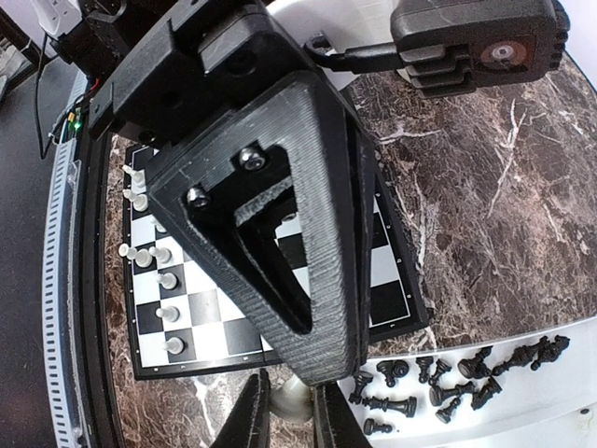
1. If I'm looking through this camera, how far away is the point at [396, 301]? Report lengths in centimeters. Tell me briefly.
Maybe 25.2 cm.
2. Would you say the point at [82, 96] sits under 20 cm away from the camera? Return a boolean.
false
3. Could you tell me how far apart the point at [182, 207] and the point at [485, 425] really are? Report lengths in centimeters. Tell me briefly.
approx 30.1 cm
